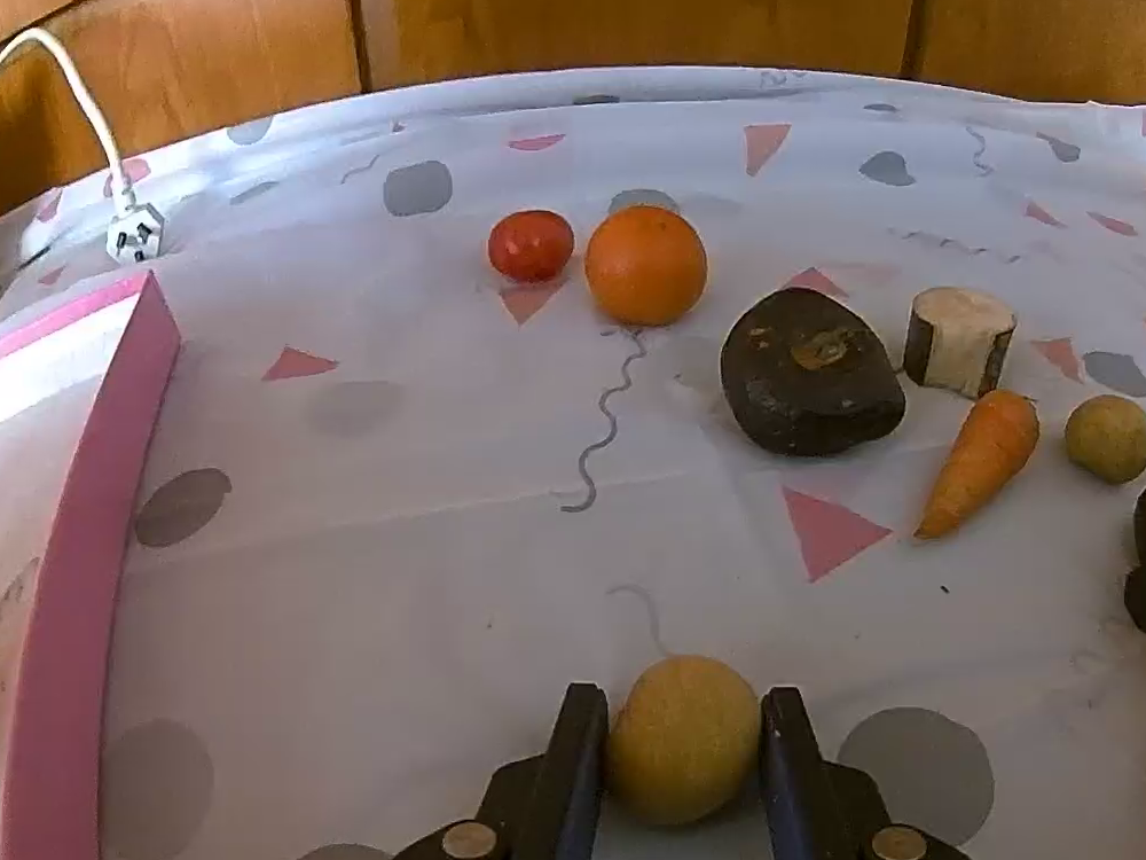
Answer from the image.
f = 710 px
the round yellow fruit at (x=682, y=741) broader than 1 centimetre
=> Yes.
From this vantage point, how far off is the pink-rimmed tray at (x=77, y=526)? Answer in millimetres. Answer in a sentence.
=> From the lens, the pink-rimmed tray at (x=77, y=526) is about 113 millimetres away.
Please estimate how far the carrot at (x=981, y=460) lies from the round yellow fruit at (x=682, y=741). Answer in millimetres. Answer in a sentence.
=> The estimated distance from the round yellow fruit at (x=682, y=741) to the carrot at (x=981, y=460) is 106 millimetres.
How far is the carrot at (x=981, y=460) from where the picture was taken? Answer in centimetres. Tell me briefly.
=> The carrot at (x=981, y=460) is at a depth of 16.1 centimetres.
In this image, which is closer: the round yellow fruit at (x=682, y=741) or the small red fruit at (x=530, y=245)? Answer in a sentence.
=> Between the round yellow fruit at (x=682, y=741) and the small red fruit at (x=530, y=245), the one more in the foreground is the round yellow fruit.
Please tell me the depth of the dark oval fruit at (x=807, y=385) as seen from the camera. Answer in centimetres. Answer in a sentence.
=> The z-distance from the camera to the dark oval fruit at (x=807, y=385) is 16.6 centimetres.
